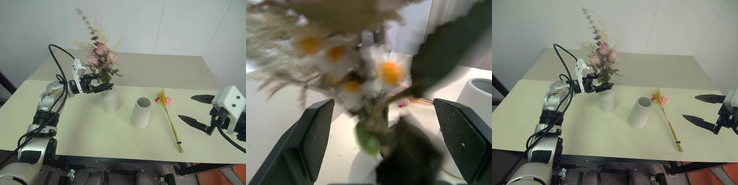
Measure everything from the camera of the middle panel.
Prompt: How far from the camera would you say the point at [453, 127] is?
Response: I'd estimate 8.2 cm.

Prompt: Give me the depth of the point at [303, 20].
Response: 7.8 cm or so.

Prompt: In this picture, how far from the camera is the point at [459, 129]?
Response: About 7.6 cm from the camera.

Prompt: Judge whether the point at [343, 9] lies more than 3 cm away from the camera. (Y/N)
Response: Y

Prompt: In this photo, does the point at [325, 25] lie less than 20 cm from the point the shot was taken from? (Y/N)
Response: Y

